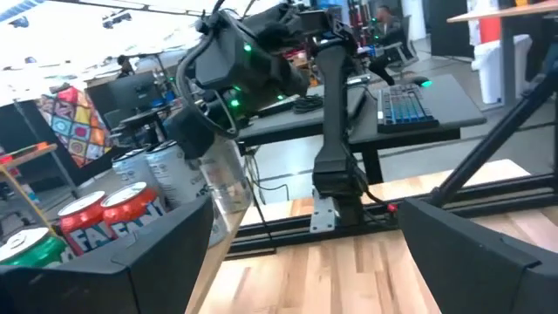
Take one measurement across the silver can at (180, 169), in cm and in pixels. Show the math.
Physical size ≈ 5.5 cm
Endpoints: (158, 181), (197, 161)
Size in the image = √((197 − 158)² + (181 − 161)²) = 44 px
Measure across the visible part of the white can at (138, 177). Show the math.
Physical size ≈ 4.0 cm
Endpoints: (123, 184), (151, 172)
Size in the image = √((151 − 123)² + (184 − 172)²) = 30 px
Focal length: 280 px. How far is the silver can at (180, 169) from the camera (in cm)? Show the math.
Distance from the camera = focal length × physical size ÷ size in the image = 280 × 5.5 ÷ 44 = 35.0 cm
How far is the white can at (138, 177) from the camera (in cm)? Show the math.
Distance from the camera = focal length × physical size ÷ size in the image = 280 × 4.0 ÷ 30 = 37.3 cm
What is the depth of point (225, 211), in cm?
45.2
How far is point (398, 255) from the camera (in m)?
0.471
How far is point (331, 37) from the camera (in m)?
0.521
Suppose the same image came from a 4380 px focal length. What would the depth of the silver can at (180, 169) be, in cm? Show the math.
Distance from the camera = focal length × physical size ÷ size in the image = 4380 × 5.5 ÷ 44 = 547.5 cm
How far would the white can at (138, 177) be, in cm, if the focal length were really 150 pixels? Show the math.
Distance from the camera = focal length × physical size ÷ size in the image = 150 × 4.0 ÷ 30 = 20.0 cm
